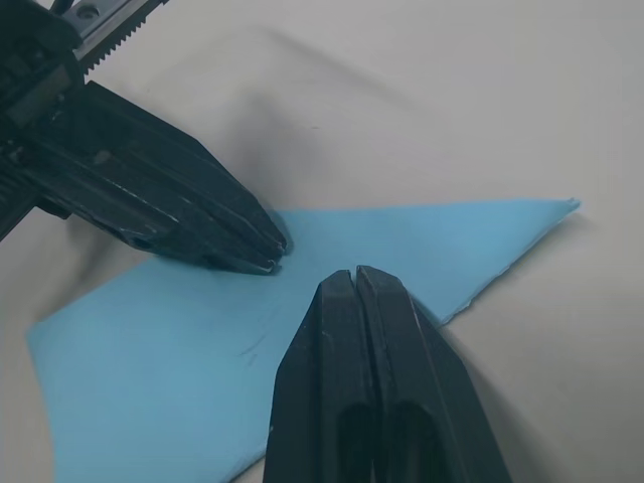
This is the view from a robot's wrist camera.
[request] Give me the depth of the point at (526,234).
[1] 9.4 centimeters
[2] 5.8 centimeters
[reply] [1] 9.4 centimeters
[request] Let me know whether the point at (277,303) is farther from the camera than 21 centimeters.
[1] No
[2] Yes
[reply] [1] No
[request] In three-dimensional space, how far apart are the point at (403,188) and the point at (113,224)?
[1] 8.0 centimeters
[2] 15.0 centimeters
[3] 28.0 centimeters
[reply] [1] 8.0 centimeters
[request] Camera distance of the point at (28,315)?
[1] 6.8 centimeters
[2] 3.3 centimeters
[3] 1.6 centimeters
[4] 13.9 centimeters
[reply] [4] 13.9 centimeters
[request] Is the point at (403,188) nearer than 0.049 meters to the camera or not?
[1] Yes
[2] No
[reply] [2] No
